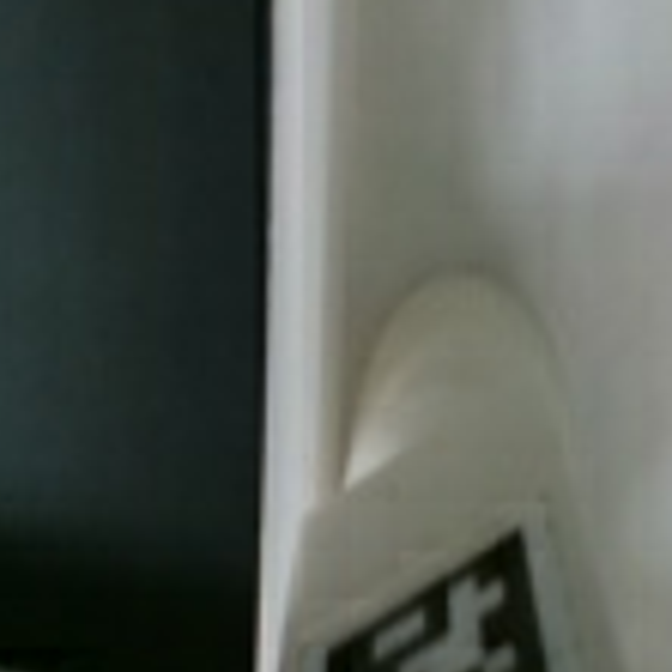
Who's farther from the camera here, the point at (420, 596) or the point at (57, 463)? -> the point at (57, 463)
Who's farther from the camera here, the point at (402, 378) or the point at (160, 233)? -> the point at (160, 233)
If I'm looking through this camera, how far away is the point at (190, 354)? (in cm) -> 15.1 cm
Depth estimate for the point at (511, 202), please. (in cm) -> 13.7 cm
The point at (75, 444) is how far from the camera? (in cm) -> 15.8 cm
